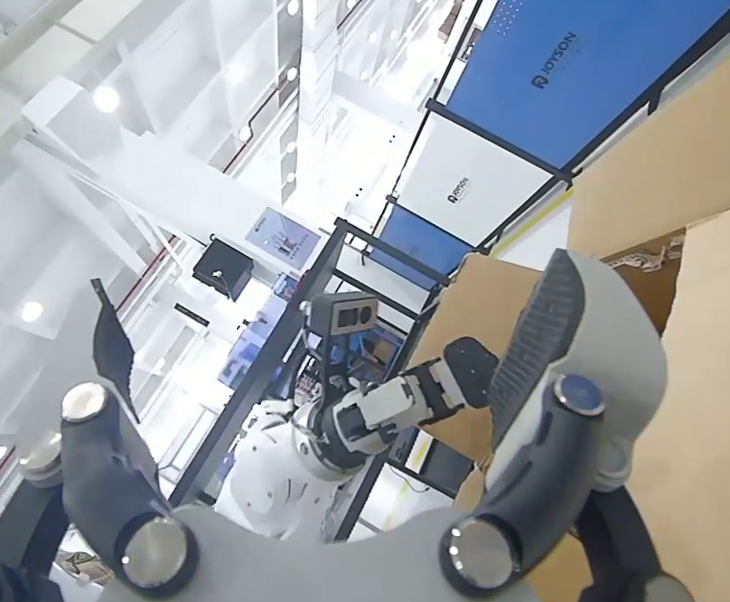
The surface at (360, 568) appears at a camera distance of 6.1 centimetres.
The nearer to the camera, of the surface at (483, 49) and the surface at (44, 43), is the surface at (483, 49).
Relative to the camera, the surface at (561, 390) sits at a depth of 7.8 centimetres.
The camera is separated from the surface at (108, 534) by 6.4 centimetres.
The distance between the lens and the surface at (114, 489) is 6.8 centimetres.
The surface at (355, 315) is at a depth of 40.9 centimetres.
